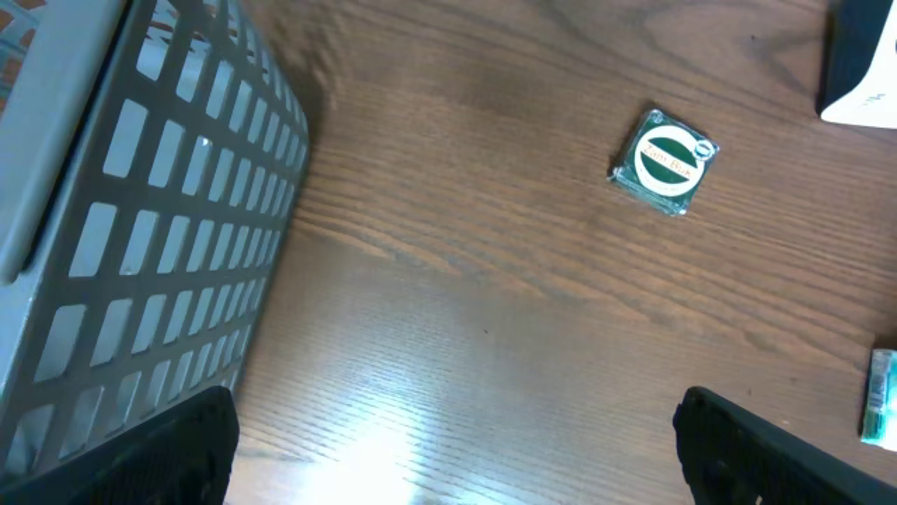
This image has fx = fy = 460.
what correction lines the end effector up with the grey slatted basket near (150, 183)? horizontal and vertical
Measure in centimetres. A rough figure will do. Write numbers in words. left: twelve centimetres, up: two centimetres
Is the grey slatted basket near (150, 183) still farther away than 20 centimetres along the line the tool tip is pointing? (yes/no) no
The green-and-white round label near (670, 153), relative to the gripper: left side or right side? right
